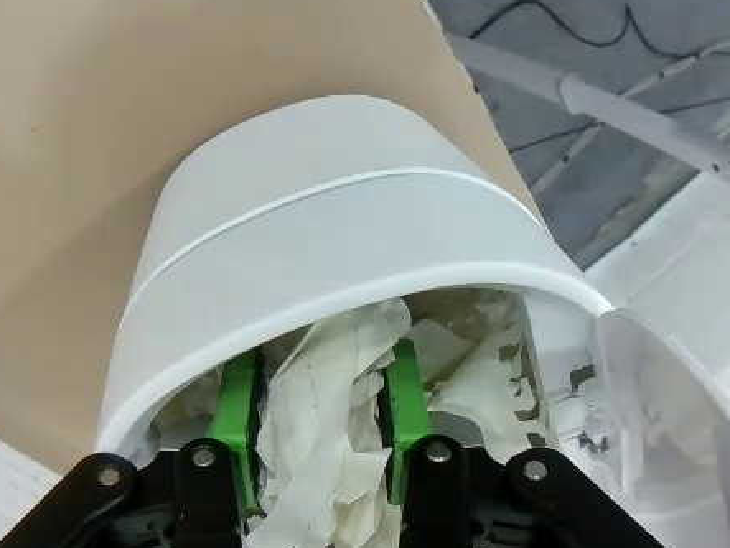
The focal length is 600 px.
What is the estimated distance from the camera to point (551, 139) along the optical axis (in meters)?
1.378

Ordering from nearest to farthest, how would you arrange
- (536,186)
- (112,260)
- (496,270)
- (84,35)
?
(496,270), (84,35), (112,260), (536,186)

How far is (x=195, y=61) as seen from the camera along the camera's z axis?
0.658ft

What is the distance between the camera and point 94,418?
0.880 ft

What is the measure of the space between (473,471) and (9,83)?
0.636ft

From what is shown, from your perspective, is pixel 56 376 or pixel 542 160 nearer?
pixel 56 376

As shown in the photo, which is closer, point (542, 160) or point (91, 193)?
point (91, 193)

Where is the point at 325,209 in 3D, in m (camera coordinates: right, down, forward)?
(-0.009, -0.015, 0.136)

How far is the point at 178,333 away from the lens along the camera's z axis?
118 millimetres

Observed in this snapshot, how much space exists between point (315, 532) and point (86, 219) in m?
0.152

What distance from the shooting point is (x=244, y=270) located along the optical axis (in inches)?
4.97

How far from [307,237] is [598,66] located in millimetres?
1408

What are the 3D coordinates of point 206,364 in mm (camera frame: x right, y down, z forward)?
(-30, 17, 112)

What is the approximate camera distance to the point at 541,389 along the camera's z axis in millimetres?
142

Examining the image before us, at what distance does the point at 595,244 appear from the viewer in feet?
5.210

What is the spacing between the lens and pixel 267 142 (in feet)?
0.603

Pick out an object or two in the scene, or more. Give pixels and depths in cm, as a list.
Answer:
- bin (308, 227): 13.2 cm
